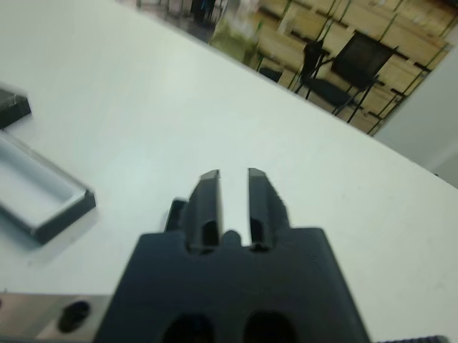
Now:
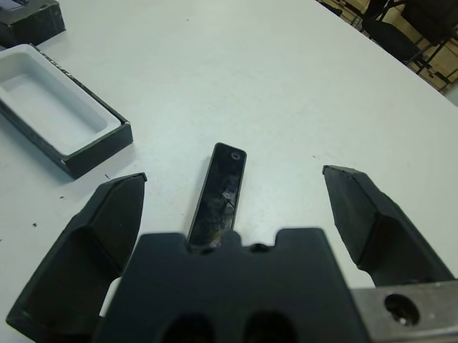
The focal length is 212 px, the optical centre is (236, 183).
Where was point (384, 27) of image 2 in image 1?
[318, 82]
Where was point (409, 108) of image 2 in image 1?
[338, 148]
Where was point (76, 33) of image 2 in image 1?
[42, 115]
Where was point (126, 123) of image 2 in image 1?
[91, 190]
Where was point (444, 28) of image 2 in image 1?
[367, 76]
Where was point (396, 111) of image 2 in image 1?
[327, 153]
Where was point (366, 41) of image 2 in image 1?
[297, 99]
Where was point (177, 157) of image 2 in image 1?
[138, 214]
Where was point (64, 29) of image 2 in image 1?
[29, 113]
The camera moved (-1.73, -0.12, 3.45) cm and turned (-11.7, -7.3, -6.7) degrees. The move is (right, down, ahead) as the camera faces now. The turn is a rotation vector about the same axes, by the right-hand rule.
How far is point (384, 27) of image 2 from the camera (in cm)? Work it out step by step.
In image 1: (318, 82)
Lens distortion: small
Without the rotation = (318, 82) rotated by (11.7, 7.3, 6.7) degrees = (381, 27)
Disparity in x = 381 - 384 = -3 px, too small to triangulate
Depth by eye: about 160.5 cm
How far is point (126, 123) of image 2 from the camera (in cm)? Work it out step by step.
In image 1: (91, 190)
Lens distortion: small
Without the rotation = (91, 190) rotated by (11.7, 7.3, 6.7) degrees = (128, 133)
Disparity in y = 133 - 123 = 10 px
Pixels from centre = 133 - 183 = -50 px
Depth = (focal length * move down - pixels from centre * move ahead) / disparity = (212 * (-0.12) - (-50) * 3.45) / 10 = (-25.44 - (-172.5)) / 10 = 147.06 / 10 = 14.7 cm
